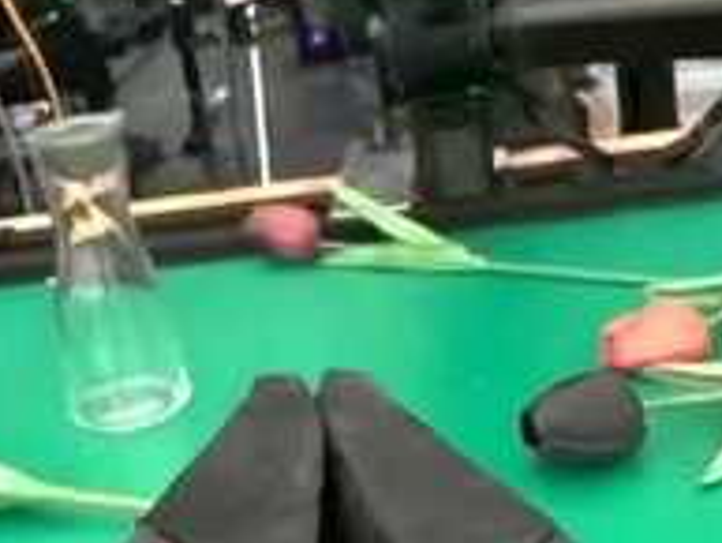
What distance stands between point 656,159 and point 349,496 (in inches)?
28.60

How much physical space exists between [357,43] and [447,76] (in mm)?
131

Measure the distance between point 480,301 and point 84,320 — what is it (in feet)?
0.701

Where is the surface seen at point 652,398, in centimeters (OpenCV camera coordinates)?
(12.0, 5.3, 53.1)

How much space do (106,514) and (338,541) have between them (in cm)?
42.2

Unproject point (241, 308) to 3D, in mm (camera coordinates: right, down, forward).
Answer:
(-71, 21, 696)

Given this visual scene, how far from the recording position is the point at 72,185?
539mm

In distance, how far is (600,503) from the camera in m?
0.460

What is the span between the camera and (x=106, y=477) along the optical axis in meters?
0.525

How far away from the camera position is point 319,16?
0.595 m

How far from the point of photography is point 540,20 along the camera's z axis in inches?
43.76

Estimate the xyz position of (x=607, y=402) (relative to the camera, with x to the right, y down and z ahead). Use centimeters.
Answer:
(9.2, 4.9, 48.2)

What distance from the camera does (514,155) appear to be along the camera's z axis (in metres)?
0.800

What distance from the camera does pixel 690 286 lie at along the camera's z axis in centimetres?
61.7

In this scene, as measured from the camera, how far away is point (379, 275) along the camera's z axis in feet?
2.341

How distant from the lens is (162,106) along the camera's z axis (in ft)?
12.004
